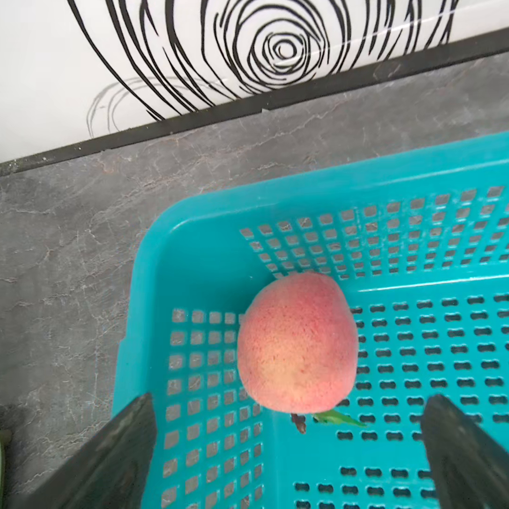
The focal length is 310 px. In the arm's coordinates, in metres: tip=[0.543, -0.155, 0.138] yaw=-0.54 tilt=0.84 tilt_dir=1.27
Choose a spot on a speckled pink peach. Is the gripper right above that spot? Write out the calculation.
Speckled pink peach: at (297, 340)
Going straight down, the gripper lands at: (319, 388)
Gap right in the image ≈ -0.009 m
Gap up in the image ≈ 0.020 m
Image right, in the arm's axes = (cos(yaw), sin(yaw)) = (cos(-0.54), sin(-0.54)) = (0.858, -0.514)
Image up, in the arm's axes = (-sin(yaw), cos(yaw)) = (0.514, 0.858)
Move = gap right · image right + gap up · image up = -0.009 · (0.858, -0.514) + 0.020 · (0.514, 0.858) = (0.003, 0.022) m
New position = tip + move = (0.543, -0.155) + (0.003, 0.022) = (0.546, -0.133) m
Distance to move = √(0.003² + 0.022²) = 0.022 m
Lined up (within 0.02 m)? 0.022 ≥ 0.02, so no
